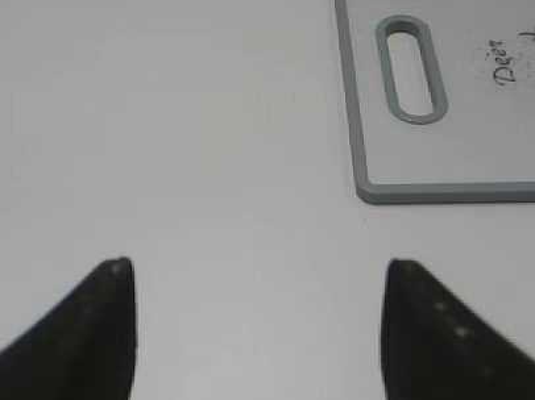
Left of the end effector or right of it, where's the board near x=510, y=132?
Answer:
It's right for the board near x=510, y=132.
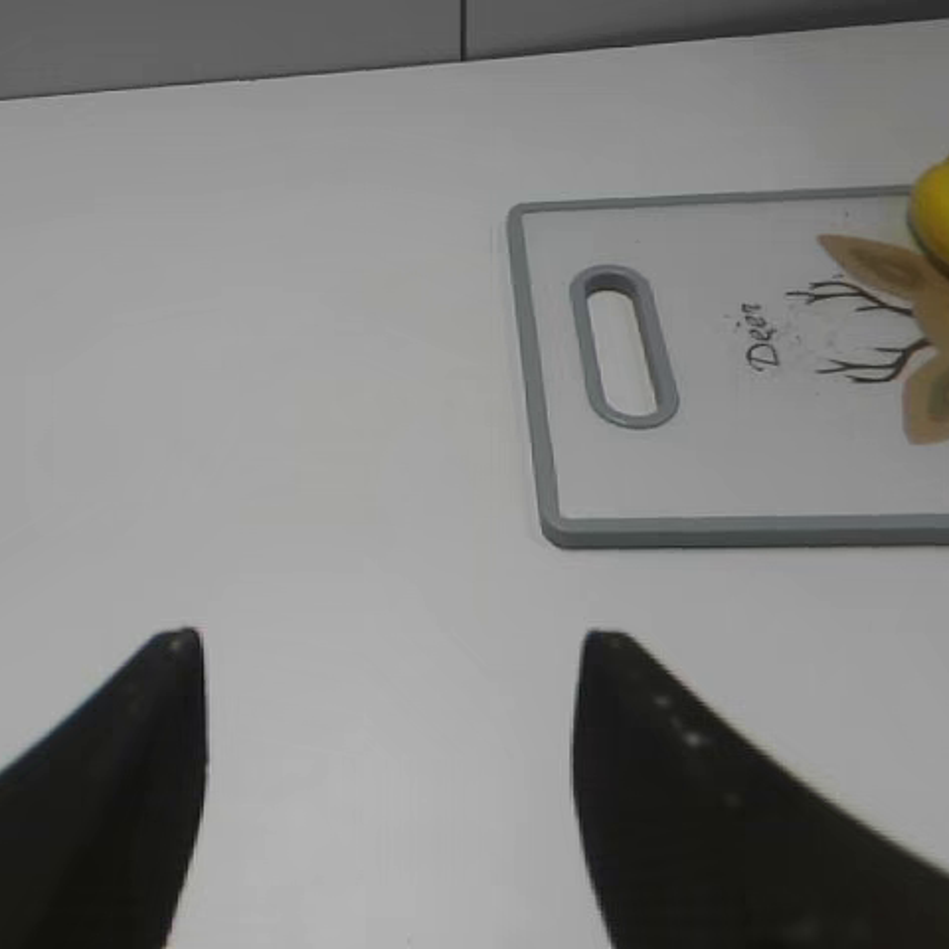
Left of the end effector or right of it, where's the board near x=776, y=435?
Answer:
It's right for the board near x=776, y=435.
